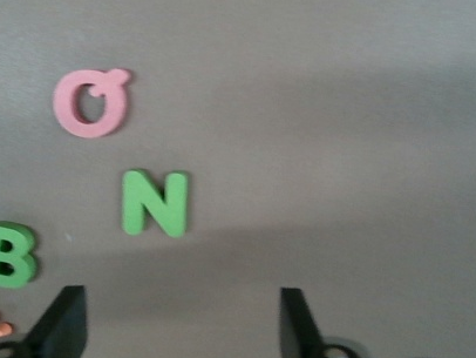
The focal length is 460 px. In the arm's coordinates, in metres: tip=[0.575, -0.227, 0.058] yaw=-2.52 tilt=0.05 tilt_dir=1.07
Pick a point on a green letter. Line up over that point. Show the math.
Green letter: pixel (142, 197)
Spot straight below the gripper: (195, 260)
Gap right in the image ~ -0.025 m
Gap up in the image ~ 0.034 m
Image right, in the arm's axes = (cos(yaw), sin(yaw)) = (cos(-2.52), sin(-2.52)) = (-0.813, -0.582)
Image up, in the arm's axes = (-sin(yaw), cos(yaw)) = (0.582, -0.813)
Move = gap right * image right + gap up * image up = -0.025 * (-0.813, -0.582) + 0.034 * (0.582, -0.813) = (0.040, -0.013) m
New position = tip + move = (0.575, -0.227) + (0.040, -0.013) = (0.615, -0.240) m
Length of the move = sqrt(0.040**2 + (-0.013)**2) = 0.042 m
Already lined up (within 0.02 m)? 0.042 >= 0.02, so no
